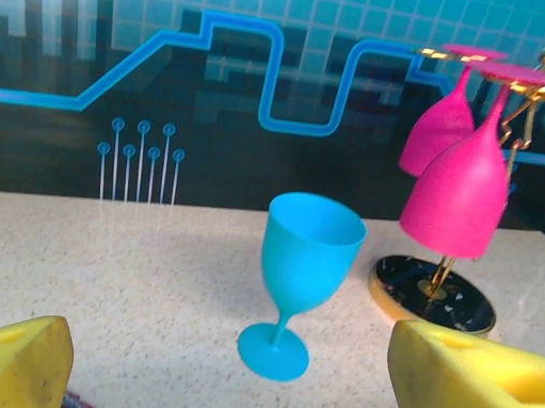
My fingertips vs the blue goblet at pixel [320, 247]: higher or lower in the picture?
lower

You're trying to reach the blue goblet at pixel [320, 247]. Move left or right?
right

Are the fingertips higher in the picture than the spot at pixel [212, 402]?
yes

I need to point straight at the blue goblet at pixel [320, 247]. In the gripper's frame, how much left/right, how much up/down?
right by 2.7 inches; down by 4.4 inches

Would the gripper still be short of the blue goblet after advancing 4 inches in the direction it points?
yes

